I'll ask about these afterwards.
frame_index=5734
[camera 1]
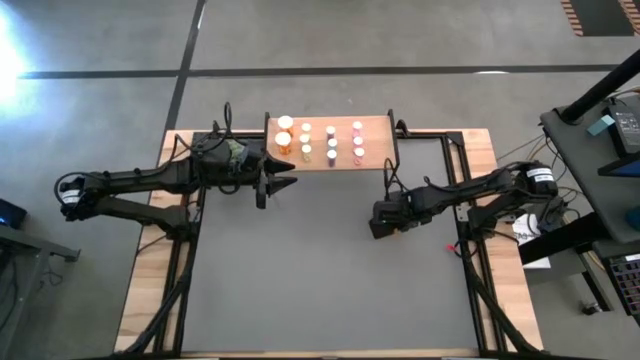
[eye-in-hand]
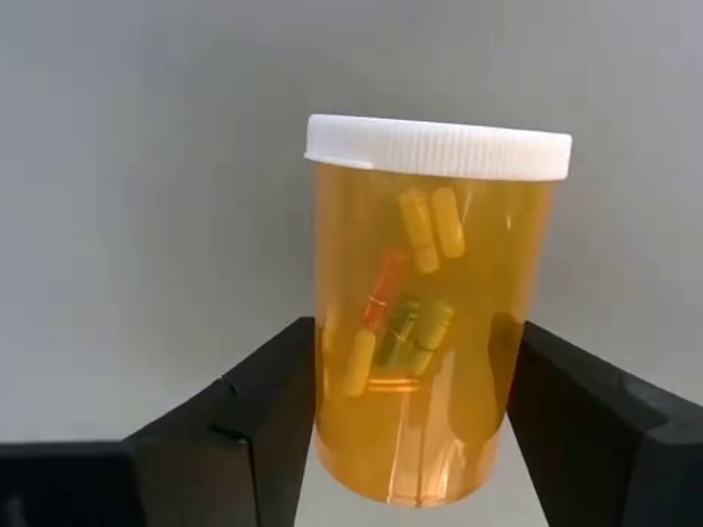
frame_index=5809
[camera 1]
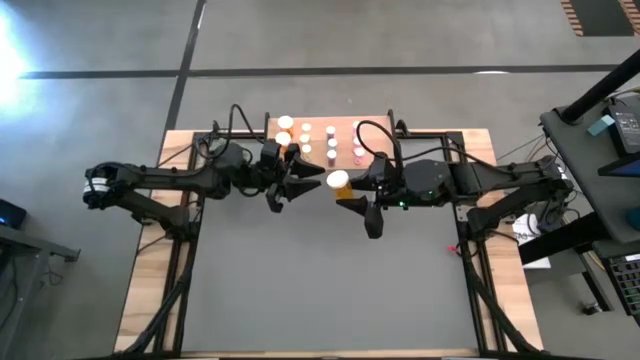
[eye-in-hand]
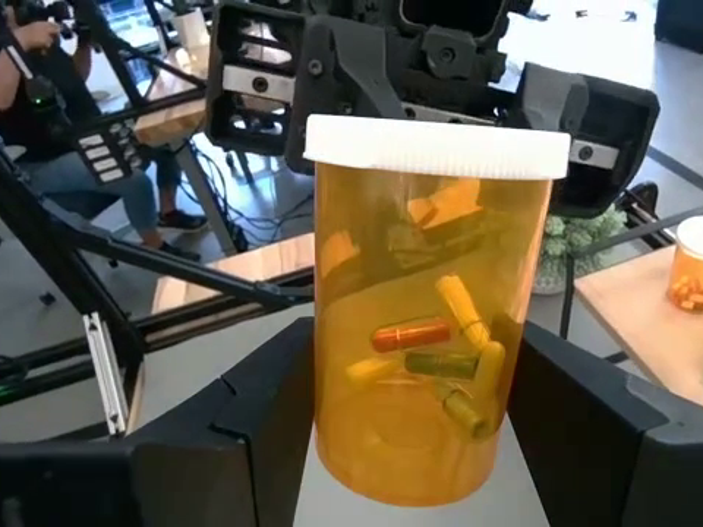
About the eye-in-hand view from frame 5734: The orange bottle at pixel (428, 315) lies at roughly 7.7 cm from the camera.
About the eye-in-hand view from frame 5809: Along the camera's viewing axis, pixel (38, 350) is 75.5 cm out.
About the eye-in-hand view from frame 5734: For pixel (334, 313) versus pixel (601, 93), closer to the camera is pixel (334, 313).
